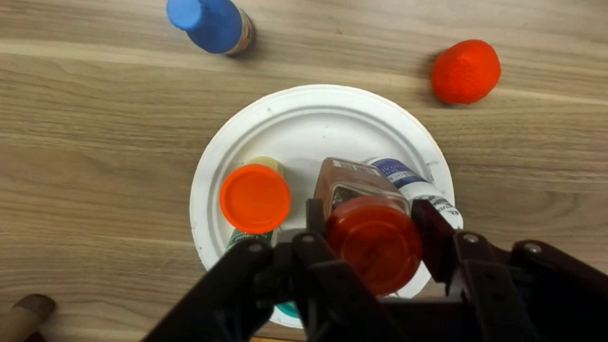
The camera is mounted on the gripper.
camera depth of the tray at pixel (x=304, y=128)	28 cm
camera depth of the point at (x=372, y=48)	27 cm
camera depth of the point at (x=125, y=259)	32 cm
